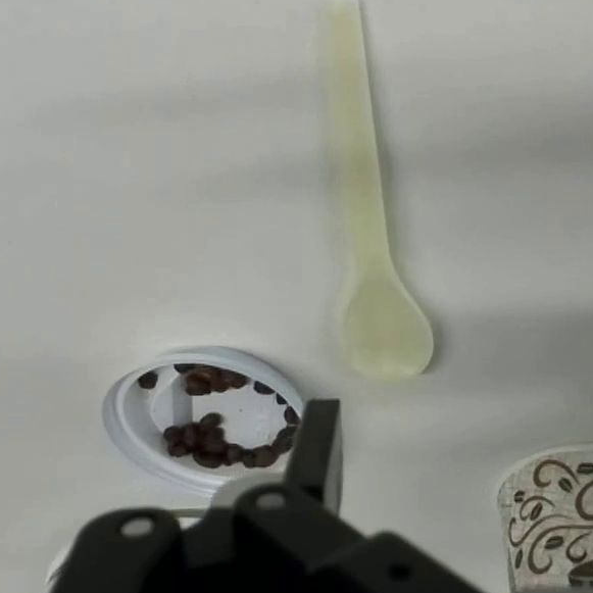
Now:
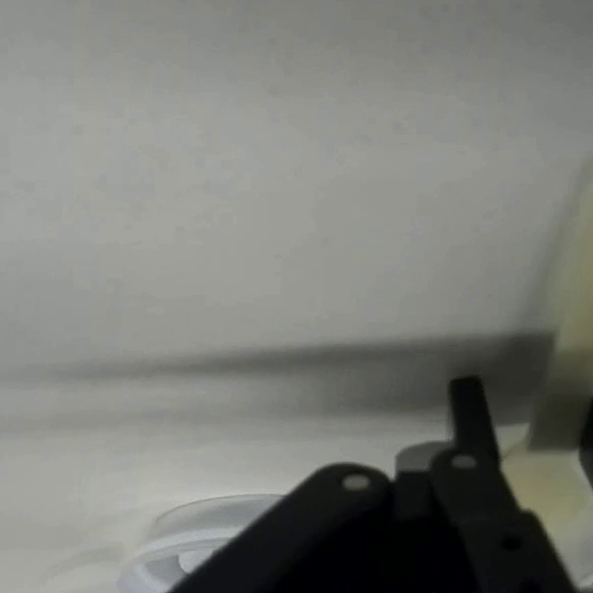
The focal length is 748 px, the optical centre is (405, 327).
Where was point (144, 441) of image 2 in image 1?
[122, 261]
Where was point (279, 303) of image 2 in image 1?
[179, 111]
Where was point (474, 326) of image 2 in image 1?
[300, 132]
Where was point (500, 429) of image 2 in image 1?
on the gripper
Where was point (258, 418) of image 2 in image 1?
[190, 235]
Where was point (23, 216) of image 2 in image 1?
[35, 39]
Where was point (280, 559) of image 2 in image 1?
on the gripper
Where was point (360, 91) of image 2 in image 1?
out of view
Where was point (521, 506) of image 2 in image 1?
on the gripper
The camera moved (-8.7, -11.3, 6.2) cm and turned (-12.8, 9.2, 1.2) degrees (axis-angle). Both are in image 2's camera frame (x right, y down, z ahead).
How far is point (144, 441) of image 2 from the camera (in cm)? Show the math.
In image 1: (122, 261)
Lens distortion: small
Corrected for the turn = (122, 261) rotated by (12.8, -9.2, -1.2) degrees = (-47, 81)
Parallax in y = 81 − 441 = -360 px
Pixels from centre = 81 − 327 = -246 px
Depth = (focal length × move down − pixels from centre × move ahead) / parallax = (748 × (-11.3) − (-246) × 6.2) / (-360) = (-8452.4 − (-1525.2)) / (-360) = -6927.2 / (-360) = 19.2 cm
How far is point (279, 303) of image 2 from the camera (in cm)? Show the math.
In image 1: (179, 111)
Lens distortion: small
Corrected for the turn = (179, 111) rotated by (12.8, -9.2, -1.2) degrees = (1, -103)
Parallax in y = -103 − 303 = -406 px
Pixels from centre = -103 − 327 = -430 px
Depth = (focal length × move down − pixels from centre × move ahead) / parallax = (748 × (-11.3) − (-430) × 6.2) / (-406) = (-8452.4 − (-2666)) / (-406) = -5786.4 / (-406) = 14.3 cm
